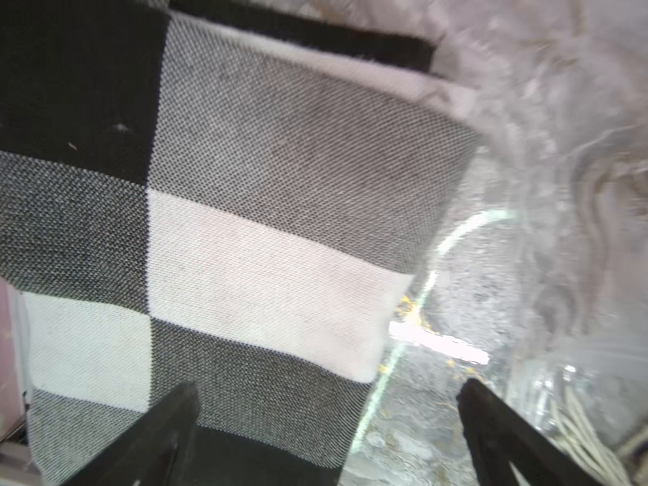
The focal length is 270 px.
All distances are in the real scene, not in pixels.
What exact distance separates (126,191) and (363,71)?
0.442 ft

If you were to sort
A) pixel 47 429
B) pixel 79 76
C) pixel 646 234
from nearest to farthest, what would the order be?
1. pixel 79 76
2. pixel 646 234
3. pixel 47 429

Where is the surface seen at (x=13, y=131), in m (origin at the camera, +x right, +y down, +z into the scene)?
(-0.152, -0.051, 0.135)

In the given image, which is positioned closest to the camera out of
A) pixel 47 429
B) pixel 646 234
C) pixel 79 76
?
pixel 79 76

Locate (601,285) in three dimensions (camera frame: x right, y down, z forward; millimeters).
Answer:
(171, 24, 165)

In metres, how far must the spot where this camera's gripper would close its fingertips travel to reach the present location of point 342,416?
0.105

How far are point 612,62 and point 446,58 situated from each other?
8.0 centimetres

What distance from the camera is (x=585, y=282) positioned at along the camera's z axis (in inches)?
6.50

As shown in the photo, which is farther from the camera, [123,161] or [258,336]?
[258,336]

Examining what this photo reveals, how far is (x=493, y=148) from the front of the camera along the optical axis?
0.147 m

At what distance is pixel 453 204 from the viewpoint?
158 mm

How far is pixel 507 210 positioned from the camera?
0.156m

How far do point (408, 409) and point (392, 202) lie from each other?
6.09 inches

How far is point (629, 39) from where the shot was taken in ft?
0.415

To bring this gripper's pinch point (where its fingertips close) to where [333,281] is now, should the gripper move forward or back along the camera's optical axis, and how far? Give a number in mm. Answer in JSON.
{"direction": "forward", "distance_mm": 62}

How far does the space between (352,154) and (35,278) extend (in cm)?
19.0

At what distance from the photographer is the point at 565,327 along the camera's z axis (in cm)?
17.5

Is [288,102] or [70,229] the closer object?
[288,102]

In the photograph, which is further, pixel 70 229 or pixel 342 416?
pixel 342 416

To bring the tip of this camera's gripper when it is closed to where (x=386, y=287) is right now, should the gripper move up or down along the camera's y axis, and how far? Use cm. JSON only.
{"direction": "up", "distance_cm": 2.5}

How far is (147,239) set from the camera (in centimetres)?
15.6

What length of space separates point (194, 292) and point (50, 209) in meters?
0.084

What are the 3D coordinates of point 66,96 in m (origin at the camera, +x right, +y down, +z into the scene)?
(-0.124, -0.066, 0.132)

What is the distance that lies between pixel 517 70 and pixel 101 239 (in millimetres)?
238

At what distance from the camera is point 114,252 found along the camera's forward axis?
0.157 m

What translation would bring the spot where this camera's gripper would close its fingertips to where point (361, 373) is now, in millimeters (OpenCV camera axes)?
(22, 28, 76)

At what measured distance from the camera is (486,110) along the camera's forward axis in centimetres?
14.1
